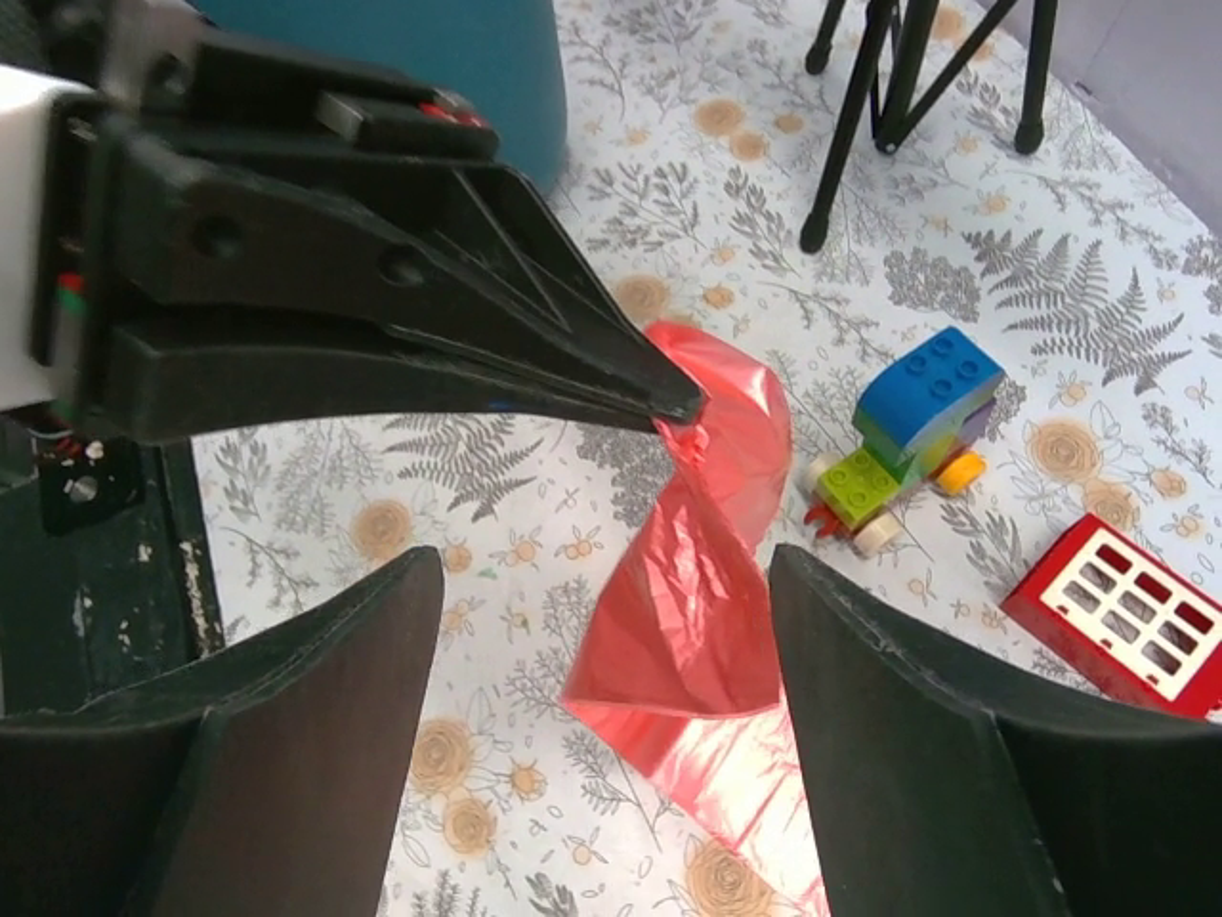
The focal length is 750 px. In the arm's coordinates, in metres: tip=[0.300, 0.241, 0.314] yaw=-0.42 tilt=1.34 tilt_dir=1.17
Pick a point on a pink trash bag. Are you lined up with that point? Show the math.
Pink trash bag: pixel (676, 669)
Going straight down, the gripper lands at: (631, 635)
Offset right in the picture ~ 0.013 m
Offset up in the picture ~ -0.011 m
Picture right, in the arm's axes = (cos(yaw), sin(yaw)) = (cos(-0.42), sin(-0.42)) = (0.913, -0.408)
Picture up, in the arm's axes = (-sin(yaw), cos(yaw)) = (0.408, 0.913)
Move = offset right * picture right + offset up * picture up = 0.013 * (0.913, -0.408) + (-0.011) * (0.408, 0.913) = (0.007, -0.015) m
Goal = tip + move = (0.300, 0.241) + (0.007, -0.015) = (0.307, 0.226) m
Length of the move = sqrt(0.007**2 + (-0.015)**2) = 0.017 m
Lined up (within 0.02 m)? 0.017 < 0.02, so yes
